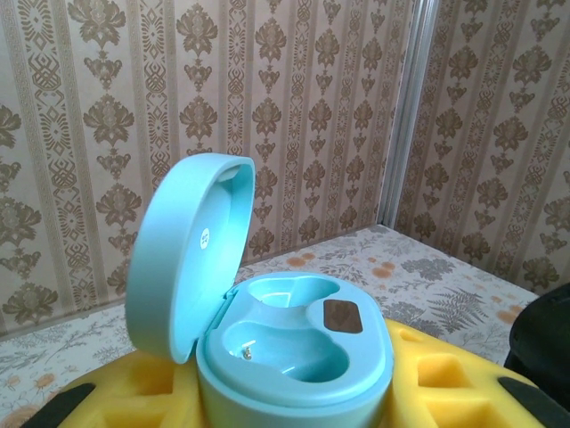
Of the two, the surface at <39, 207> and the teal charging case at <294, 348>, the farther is the surface at <39, 207>.
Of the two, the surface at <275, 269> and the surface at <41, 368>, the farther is the surface at <275, 269>.
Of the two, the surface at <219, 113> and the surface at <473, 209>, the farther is the surface at <473, 209>.
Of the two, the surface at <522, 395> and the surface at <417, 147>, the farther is the surface at <417, 147>.
